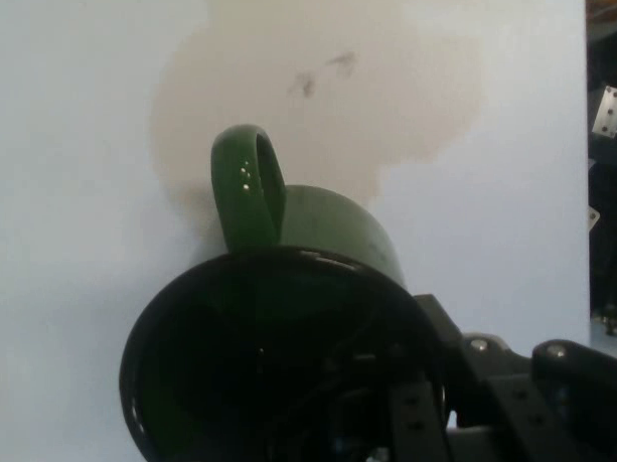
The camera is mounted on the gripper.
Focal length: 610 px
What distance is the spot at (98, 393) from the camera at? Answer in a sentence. That's 12.0 in.
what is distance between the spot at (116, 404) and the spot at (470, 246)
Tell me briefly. Approximately 7.5 in.
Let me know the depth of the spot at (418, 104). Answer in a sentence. I'd say 11.3 in.
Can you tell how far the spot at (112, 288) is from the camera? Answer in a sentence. I'd estimate 11.8 in.
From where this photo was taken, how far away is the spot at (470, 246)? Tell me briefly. About 11.5 in.
